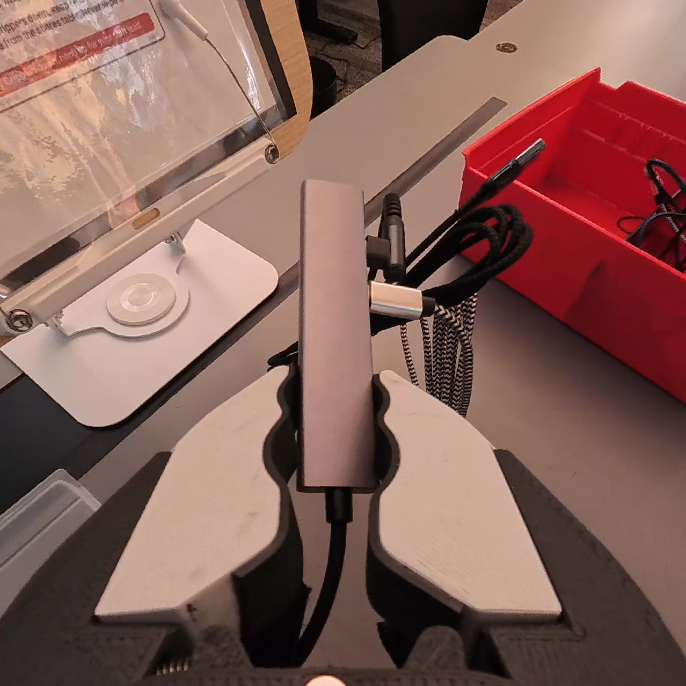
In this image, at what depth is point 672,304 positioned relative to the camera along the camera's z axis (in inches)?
12.69

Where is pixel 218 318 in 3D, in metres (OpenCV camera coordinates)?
(-0.115, -0.018, 0.406)

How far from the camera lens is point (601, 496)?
31.4cm

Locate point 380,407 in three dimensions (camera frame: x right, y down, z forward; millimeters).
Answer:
(10, 18, 112)

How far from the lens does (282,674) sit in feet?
0.155

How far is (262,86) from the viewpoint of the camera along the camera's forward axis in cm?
31.9

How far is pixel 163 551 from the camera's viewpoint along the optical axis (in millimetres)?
67

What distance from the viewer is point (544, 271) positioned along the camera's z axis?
39.4cm

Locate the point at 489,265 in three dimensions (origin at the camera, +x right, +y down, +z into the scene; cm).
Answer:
(5.4, -2.7, 16.5)

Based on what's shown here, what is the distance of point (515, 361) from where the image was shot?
1.273ft

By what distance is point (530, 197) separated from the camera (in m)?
0.363

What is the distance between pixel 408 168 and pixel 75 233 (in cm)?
40.7

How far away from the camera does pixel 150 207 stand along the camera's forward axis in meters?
0.276
